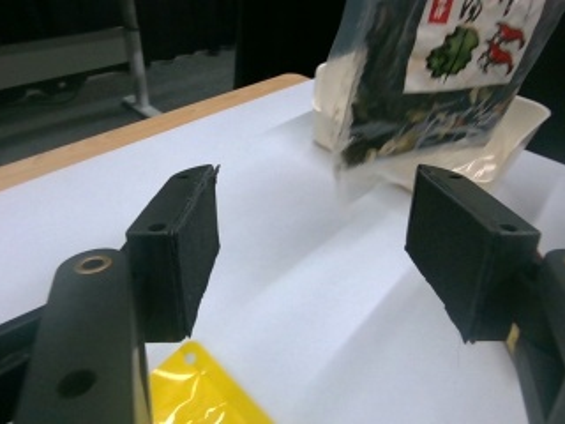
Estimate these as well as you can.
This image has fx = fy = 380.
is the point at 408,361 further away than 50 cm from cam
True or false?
False.

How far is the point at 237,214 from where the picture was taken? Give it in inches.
14.7 in.

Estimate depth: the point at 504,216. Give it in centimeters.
8.2 cm.

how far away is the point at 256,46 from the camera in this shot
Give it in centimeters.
144.2 cm.

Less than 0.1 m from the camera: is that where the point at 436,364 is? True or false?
False.

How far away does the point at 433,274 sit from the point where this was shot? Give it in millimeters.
99 mm.

